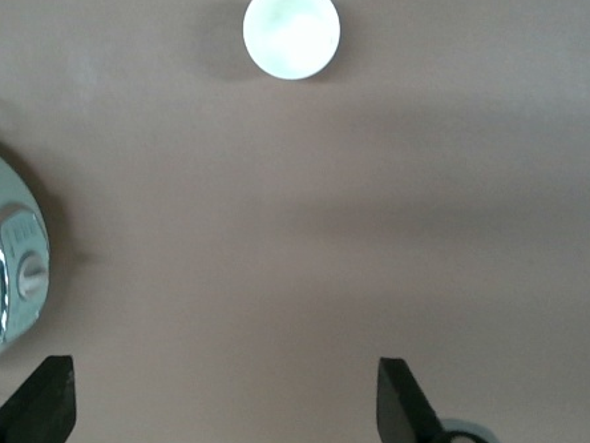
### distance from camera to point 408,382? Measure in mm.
139 mm

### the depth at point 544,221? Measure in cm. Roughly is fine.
55 cm

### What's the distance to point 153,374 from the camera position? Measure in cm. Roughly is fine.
56 cm

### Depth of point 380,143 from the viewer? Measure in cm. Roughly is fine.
52 cm

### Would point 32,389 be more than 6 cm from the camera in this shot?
yes

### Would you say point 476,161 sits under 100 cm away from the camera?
yes

